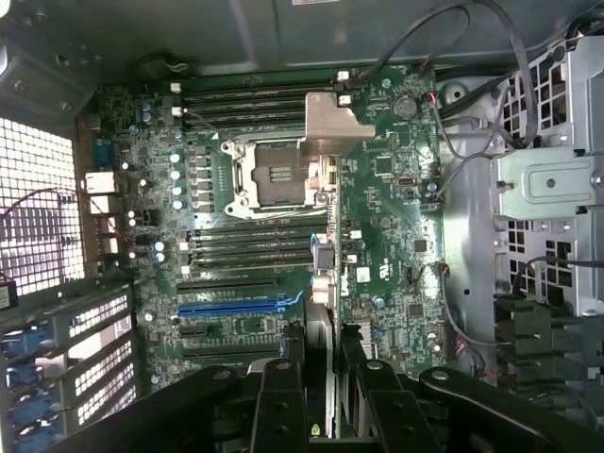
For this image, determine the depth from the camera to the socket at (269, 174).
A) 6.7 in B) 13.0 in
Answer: B) 13.0 in
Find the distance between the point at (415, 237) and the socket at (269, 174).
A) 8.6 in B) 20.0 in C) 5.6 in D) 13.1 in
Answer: C) 5.6 in
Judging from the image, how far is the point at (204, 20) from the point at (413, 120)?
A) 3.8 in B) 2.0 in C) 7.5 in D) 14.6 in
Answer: C) 7.5 in
